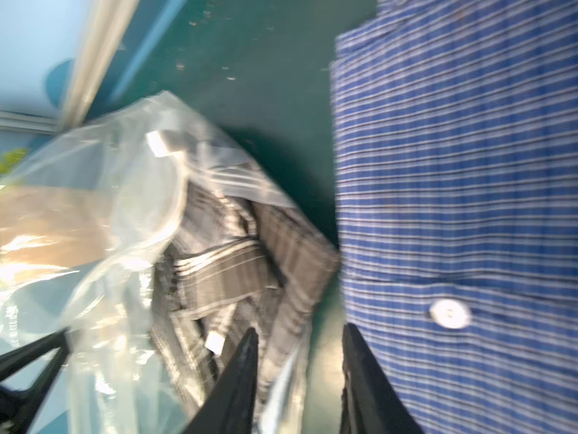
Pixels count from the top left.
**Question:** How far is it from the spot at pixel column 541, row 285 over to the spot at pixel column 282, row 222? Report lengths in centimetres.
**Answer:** 13.3

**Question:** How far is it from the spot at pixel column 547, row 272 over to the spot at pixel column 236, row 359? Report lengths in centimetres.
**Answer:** 11.4

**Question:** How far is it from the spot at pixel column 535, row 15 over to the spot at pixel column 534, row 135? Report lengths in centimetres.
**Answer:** 4.2

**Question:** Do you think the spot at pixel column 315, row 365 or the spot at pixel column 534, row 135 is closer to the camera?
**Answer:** spot at pixel column 534, row 135

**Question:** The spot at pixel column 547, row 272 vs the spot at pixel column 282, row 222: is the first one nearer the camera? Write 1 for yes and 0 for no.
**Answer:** 1

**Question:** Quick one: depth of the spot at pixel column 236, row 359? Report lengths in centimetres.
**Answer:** 7.8

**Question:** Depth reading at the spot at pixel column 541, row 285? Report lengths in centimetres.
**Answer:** 9.0

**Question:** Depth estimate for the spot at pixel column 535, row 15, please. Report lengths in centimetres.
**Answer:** 8.8

